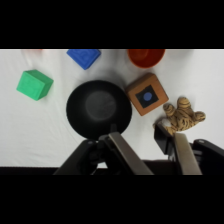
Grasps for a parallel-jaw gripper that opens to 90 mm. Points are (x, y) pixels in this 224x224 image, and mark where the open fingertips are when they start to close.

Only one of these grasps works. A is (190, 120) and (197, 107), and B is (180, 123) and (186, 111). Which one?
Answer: A

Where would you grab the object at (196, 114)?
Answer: [[188, 121], [200, 106]]

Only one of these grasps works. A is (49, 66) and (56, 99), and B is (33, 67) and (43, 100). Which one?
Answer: B

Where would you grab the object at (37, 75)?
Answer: [[32, 67], [40, 100]]

